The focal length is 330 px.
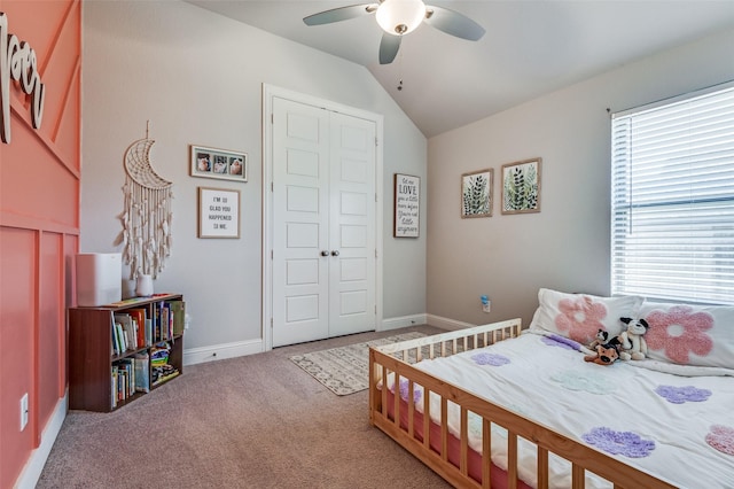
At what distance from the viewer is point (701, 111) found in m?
2.22

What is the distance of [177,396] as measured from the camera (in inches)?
88.5

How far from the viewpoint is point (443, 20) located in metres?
1.97

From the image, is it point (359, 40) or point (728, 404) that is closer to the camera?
point (728, 404)

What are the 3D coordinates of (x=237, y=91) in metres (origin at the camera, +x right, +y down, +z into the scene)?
(-1.20, -1.43, 3.08)

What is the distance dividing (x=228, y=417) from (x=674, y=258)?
3187 mm

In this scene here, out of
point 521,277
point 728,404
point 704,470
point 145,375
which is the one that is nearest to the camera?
point 704,470

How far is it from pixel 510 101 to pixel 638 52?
3.38 feet

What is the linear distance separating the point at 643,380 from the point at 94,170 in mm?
3851

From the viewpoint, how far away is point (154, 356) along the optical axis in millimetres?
2455

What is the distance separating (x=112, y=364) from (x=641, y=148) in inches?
160

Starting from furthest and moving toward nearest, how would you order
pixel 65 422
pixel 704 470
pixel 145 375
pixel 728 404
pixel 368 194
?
pixel 368 194 → pixel 145 375 → pixel 65 422 → pixel 728 404 → pixel 704 470

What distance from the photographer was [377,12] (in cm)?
182

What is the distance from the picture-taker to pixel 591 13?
2346 mm

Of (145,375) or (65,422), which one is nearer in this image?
(65,422)

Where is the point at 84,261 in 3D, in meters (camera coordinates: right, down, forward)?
(-1.81, 0.11, 2.12)

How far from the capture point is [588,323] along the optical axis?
2361mm

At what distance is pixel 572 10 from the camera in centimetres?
238

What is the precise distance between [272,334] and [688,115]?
374 centimetres

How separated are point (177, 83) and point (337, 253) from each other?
214 centimetres

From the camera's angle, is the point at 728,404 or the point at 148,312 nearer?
the point at 728,404

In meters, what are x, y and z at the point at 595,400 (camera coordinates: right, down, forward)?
(1.08, 0.74, 1.56)

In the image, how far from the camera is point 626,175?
2592mm
